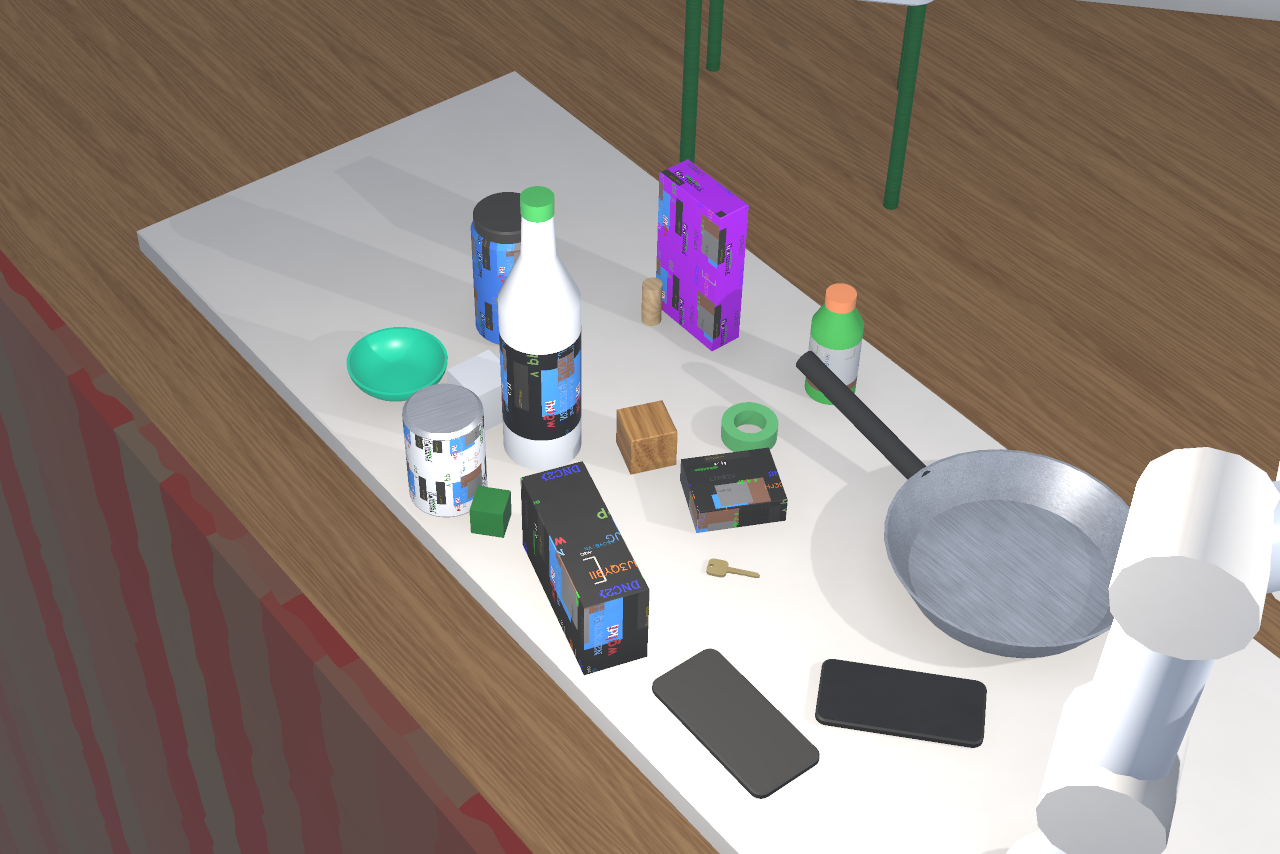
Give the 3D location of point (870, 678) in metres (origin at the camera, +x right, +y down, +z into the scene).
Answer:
(0.200, 0.218, 1.680)

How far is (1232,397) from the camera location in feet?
10.519

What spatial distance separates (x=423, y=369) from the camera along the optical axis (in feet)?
6.416

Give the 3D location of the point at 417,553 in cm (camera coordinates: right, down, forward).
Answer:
(-33.6, 19.1, 292.4)

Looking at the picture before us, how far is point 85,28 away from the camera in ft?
12.861

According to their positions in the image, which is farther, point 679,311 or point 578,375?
point 679,311

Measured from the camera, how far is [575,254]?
209.7cm

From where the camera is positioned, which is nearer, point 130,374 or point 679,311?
point 679,311

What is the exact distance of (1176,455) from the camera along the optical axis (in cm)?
123.5

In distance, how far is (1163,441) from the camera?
3129 millimetres

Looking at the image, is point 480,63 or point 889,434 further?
point 480,63

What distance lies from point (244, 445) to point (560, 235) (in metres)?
1.129

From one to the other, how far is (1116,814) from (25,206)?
2682 millimetres

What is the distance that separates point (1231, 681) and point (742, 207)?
0.632m

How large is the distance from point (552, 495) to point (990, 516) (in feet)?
1.391

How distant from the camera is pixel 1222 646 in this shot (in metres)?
1.201

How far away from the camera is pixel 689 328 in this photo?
2004 millimetres

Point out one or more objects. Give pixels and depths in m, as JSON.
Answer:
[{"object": "pan", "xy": [995, 539], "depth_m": 1.805}, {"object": "box", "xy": [701, 253], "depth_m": 1.922}]
